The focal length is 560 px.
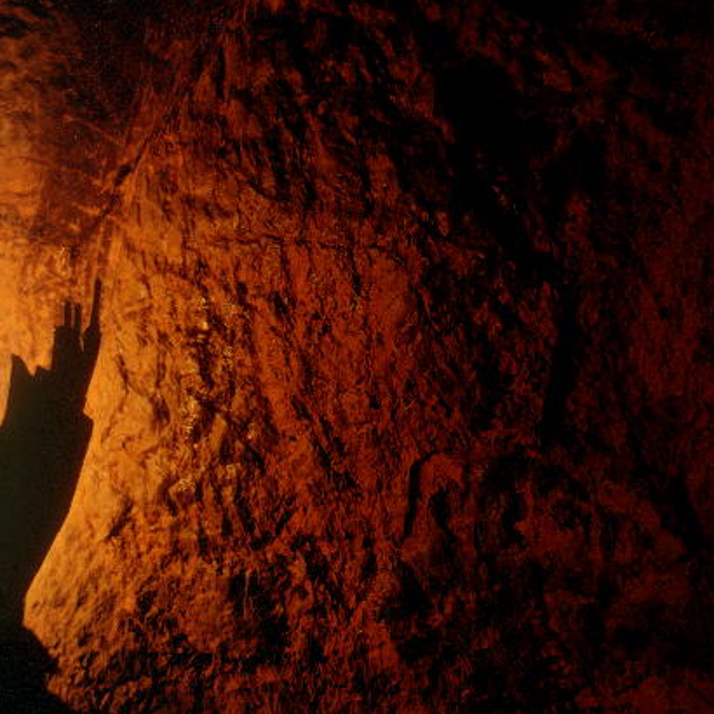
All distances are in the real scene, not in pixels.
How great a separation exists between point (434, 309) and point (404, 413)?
16.2 inches

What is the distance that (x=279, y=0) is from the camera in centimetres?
212

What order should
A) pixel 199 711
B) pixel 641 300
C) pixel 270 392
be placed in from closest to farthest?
pixel 641 300 < pixel 270 392 < pixel 199 711

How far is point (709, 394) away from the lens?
1.36 m

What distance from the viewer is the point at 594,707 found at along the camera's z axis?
71.6 inches

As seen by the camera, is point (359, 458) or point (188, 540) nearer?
point (359, 458)

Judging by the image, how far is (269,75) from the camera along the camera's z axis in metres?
2.17

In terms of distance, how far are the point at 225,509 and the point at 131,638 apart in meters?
0.71

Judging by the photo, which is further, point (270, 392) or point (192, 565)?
point (192, 565)

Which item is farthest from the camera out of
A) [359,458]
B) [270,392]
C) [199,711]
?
[199,711]

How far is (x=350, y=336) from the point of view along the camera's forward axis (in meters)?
2.13

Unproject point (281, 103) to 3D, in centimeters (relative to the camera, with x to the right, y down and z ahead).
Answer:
(-28, -97, 215)

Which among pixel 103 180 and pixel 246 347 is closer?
pixel 246 347

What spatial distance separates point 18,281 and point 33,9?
183 centimetres

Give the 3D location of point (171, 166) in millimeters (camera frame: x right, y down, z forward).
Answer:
(-861, -907, 2756)

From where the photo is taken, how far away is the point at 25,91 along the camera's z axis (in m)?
4.07

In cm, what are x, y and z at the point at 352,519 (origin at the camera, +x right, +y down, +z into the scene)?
(-1, 66, 230)

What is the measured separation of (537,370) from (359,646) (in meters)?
1.37

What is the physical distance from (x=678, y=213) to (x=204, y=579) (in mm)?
2376

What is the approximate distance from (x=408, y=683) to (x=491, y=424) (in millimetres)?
1108

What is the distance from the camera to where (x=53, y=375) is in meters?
4.17

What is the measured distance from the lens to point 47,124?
160 inches

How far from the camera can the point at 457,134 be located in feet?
5.78
